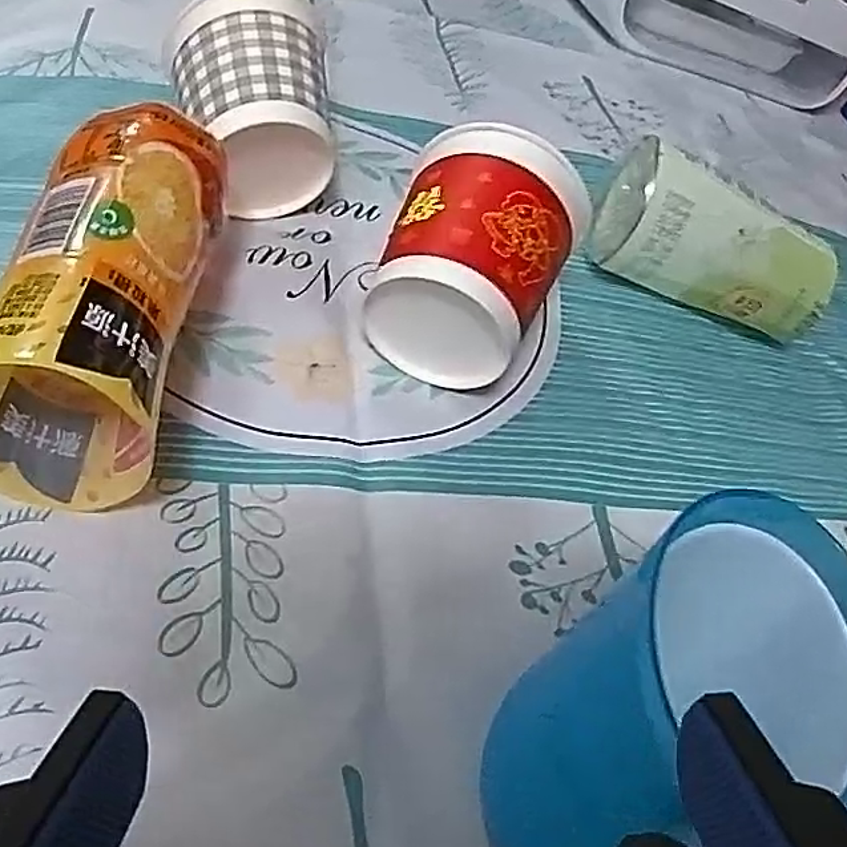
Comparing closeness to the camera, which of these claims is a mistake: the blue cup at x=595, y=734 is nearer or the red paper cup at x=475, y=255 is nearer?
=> the red paper cup is nearer
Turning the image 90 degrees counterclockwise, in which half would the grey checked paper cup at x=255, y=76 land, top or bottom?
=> bottom
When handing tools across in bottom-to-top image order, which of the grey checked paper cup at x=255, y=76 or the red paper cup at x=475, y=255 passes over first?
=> the red paper cup
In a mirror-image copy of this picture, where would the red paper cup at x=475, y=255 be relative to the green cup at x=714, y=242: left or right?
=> right
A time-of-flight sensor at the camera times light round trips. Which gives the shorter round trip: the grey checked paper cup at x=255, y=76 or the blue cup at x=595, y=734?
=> the blue cup
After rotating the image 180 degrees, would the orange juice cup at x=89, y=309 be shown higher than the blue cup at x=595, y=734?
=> no
